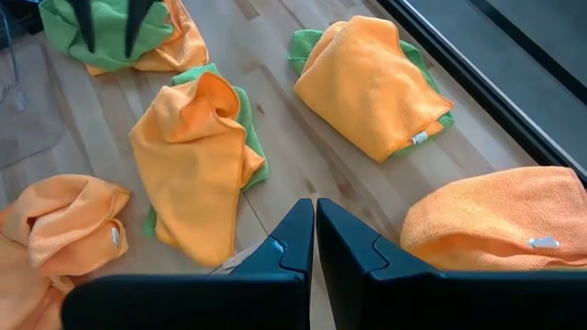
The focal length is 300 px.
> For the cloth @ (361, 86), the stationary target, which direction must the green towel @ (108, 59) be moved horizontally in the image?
Right
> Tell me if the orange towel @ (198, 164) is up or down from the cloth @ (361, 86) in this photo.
Down
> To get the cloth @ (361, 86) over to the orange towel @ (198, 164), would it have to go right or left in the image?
Left
